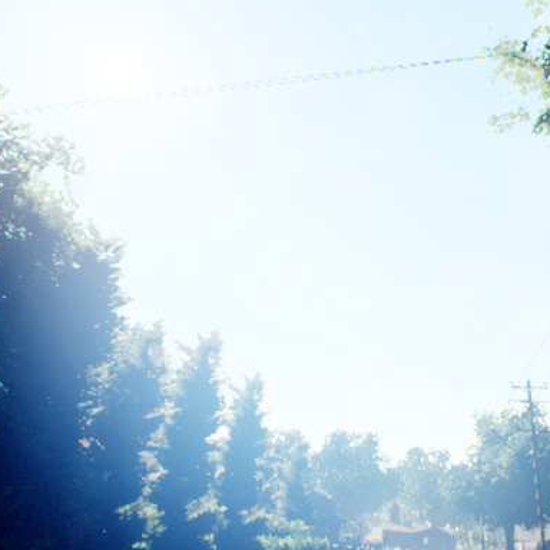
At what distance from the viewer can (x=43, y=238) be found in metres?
17.2

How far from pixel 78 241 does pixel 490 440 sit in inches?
3015

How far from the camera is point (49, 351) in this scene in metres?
13.0

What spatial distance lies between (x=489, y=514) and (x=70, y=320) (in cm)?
7135

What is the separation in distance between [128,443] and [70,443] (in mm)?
3319

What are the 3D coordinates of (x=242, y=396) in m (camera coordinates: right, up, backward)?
(-1.77, -7.40, -27.30)

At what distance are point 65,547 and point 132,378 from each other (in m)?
6.09

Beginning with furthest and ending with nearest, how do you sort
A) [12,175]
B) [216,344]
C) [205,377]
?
[216,344] → [205,377] → [12,175]

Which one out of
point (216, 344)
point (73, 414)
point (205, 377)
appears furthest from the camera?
point (216, 344)

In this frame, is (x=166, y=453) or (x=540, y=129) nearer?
(x=540, y=129)

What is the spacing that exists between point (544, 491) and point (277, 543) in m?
57.2

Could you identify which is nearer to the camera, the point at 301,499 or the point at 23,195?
the point at 23,195

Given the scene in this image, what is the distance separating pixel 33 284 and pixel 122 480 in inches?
283

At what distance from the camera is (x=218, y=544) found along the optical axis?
22708 mm

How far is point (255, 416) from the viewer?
1020 inches

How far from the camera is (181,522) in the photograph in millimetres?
18631

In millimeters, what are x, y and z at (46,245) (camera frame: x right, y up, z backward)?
(-8251, 932, -18091)

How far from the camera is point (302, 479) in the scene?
6743 centimetres

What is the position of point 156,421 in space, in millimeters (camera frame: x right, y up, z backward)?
(-4051, -5270, -16326)

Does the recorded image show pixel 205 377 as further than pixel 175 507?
Yes

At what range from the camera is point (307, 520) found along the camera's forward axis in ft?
209

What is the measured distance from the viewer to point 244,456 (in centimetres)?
2474

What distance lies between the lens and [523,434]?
218ft
